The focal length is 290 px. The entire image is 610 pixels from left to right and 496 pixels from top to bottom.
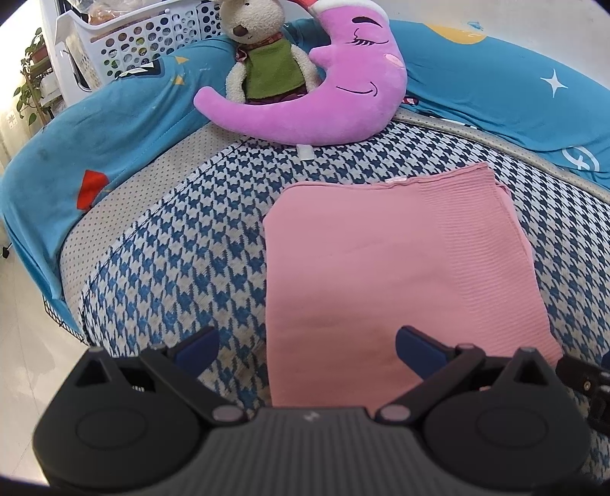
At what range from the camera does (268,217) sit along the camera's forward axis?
0.787ft

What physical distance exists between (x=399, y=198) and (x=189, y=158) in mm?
290

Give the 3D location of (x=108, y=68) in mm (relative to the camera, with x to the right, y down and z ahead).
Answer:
(-330, -310, 284)

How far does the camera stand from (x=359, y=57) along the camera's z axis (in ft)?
1.004

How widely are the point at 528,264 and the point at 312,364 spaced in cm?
18.0

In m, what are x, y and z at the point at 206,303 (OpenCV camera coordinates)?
(-0.087, 0.036, 0.219)

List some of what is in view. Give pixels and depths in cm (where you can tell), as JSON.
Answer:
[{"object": "houndstooth bedcover", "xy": [198, 260], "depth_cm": 24.0}, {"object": "white perforated basket", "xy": [145, 34]}, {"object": "garment", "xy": [400, 267], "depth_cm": 20.4}, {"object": "purple moon cushion", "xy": [318, 118], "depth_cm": 31.7}, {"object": "stuffed rabbit", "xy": [263, 50], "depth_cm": 35.6}]

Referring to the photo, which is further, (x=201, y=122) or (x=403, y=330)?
(x=201, y=122)

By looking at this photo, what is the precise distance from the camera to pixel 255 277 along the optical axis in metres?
0.234

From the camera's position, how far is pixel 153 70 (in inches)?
11.29

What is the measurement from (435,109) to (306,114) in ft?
0.786

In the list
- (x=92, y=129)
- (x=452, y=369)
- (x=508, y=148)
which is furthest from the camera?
(x=508, y=148)

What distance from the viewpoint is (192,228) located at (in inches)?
10.81

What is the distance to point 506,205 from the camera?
0.671ft

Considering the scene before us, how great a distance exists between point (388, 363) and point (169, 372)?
0.451 feet

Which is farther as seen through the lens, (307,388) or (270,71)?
(270,71)

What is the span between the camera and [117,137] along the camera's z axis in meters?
0.282

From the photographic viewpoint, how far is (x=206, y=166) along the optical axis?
0.342m
